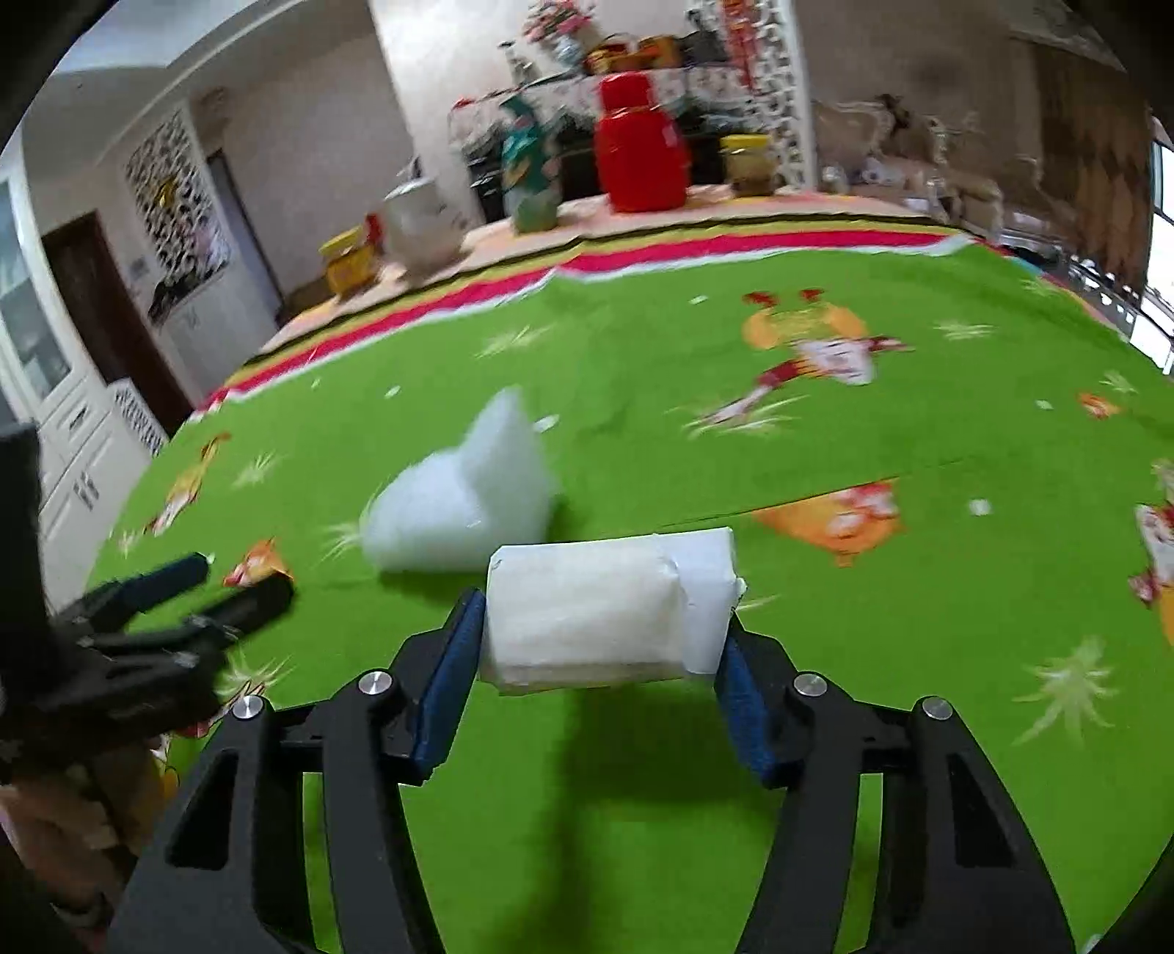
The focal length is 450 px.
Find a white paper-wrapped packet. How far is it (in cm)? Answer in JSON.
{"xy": [608, 605], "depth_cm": 10.0}
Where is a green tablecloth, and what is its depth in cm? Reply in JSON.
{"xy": [843, 660], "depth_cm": 13.3}
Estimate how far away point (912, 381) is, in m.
0.223
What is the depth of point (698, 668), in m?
0.095
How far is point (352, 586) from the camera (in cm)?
20.3
